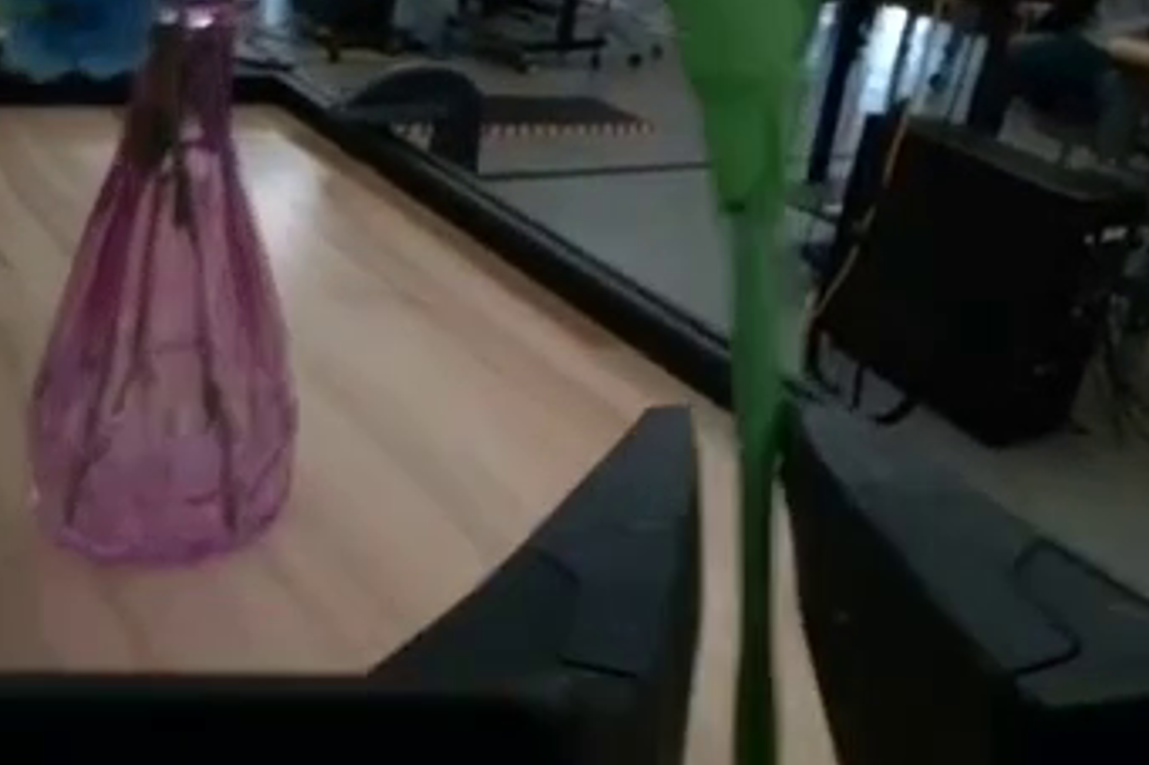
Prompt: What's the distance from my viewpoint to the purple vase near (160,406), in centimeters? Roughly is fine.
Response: ~28 centimeters

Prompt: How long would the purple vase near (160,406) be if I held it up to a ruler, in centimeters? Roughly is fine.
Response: ~14 centimeters

